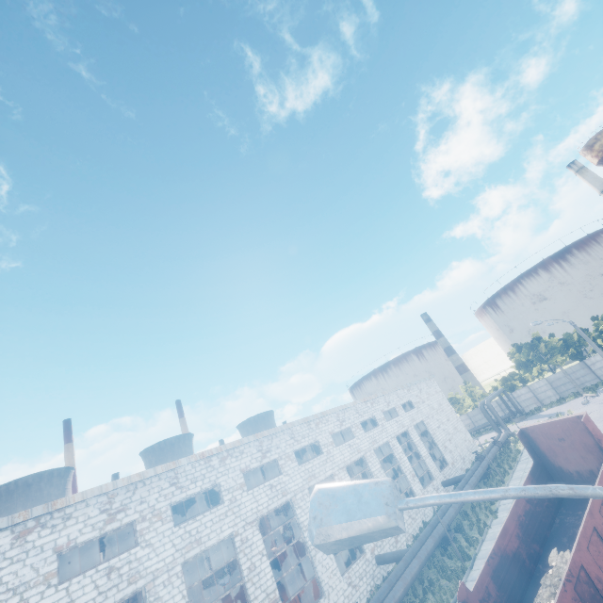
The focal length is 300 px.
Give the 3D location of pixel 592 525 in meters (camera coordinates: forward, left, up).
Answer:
(8.46, -8.16, -6.28)

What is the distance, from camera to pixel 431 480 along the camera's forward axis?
30.6 metres

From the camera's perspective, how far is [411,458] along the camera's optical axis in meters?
37.6

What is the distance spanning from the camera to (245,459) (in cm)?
1927

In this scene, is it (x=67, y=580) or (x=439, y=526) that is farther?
(x=439, y=526)

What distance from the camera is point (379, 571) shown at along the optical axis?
66.9 ft

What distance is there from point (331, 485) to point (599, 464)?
502 inches

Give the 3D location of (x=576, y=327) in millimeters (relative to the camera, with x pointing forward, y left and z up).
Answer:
(25562, -23286, -2197)

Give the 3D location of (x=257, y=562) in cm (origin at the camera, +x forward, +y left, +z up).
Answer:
(1622, 236, -1401)

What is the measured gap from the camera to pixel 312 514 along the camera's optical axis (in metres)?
2.71

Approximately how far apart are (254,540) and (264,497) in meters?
2.21

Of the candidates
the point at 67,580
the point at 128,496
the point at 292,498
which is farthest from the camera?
the point at 292,498

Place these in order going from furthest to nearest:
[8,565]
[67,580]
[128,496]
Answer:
1. [128,496]
2. [67,580]
3. [8,565]

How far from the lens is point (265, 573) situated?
16.1m

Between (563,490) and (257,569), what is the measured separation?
19423 mm

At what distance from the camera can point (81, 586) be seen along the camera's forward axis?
11.9 m

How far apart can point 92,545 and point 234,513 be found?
18.6 metres

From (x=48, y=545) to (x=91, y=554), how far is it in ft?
62.7

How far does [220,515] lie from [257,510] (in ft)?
7.96

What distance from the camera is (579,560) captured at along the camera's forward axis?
7996 millimetres

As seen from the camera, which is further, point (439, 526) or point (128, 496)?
point (439, 526)

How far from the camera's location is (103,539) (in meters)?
26.2

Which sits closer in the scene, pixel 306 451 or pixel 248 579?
pixel 248 579
